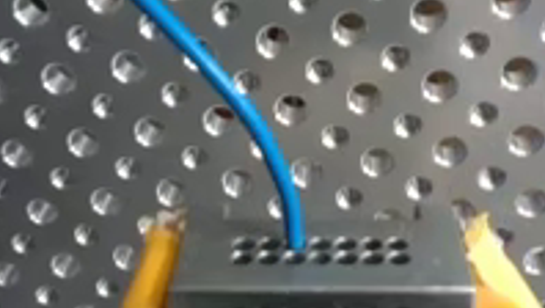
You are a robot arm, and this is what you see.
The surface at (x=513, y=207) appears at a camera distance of 9.1 inches.
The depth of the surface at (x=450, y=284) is 4.3 inches.
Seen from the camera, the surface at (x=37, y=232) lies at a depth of 9.9 inches.
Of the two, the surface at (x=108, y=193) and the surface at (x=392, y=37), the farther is the surface at (x=108, y=193).
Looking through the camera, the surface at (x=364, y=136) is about 8.8 inches away.
